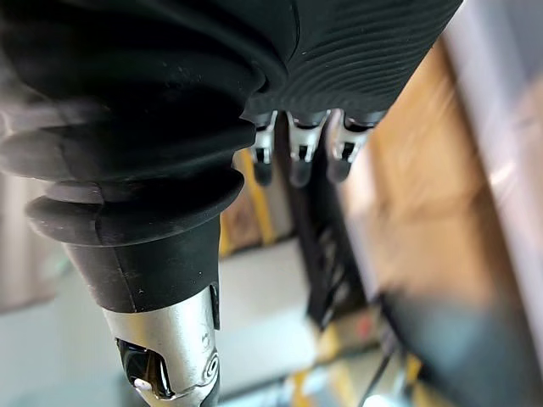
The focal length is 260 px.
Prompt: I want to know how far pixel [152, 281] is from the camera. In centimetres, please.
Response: 7.1 centimetres

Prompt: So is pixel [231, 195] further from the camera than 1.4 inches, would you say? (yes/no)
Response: yes

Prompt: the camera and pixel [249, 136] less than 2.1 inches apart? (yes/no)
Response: no

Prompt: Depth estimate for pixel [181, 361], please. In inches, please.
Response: 3.4 inches

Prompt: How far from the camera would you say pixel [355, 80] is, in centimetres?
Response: 7.7 centimetres

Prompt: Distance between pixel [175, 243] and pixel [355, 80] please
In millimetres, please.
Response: 71 millimetres

